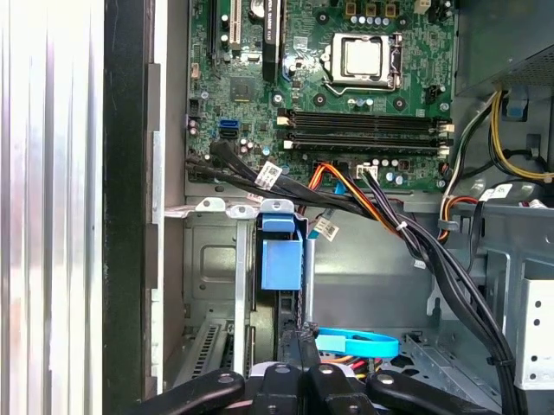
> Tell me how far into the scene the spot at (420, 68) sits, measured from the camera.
approximately 32.0 cm
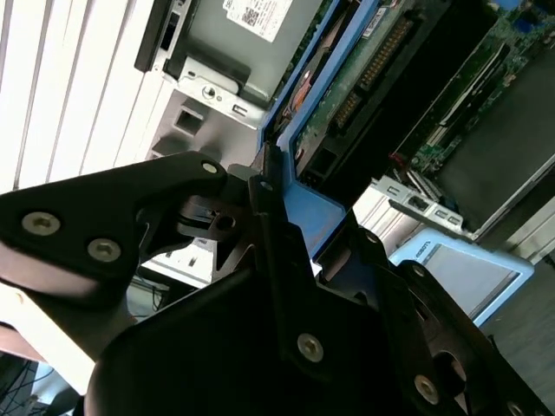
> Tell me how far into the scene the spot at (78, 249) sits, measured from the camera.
approximately 6.5 cm
